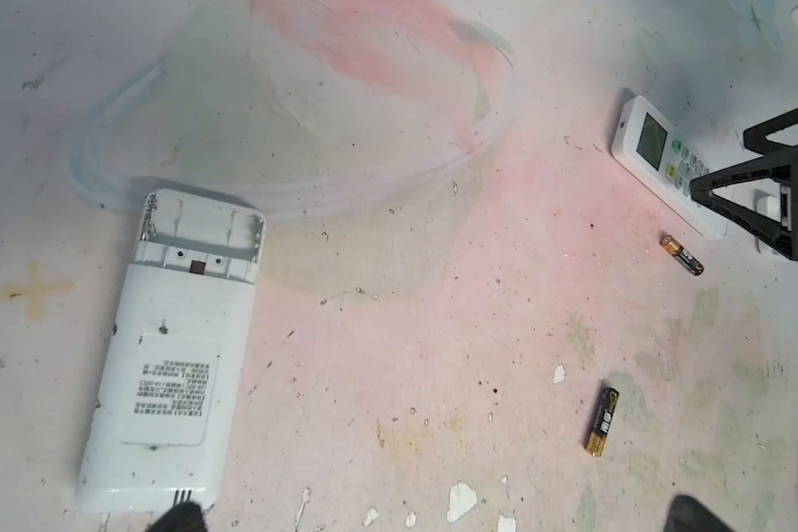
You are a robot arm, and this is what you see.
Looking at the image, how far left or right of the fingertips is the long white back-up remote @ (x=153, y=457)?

Left 0.114 m

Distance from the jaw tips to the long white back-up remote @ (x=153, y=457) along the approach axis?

~0.079 m

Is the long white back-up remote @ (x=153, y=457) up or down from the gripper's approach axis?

Down

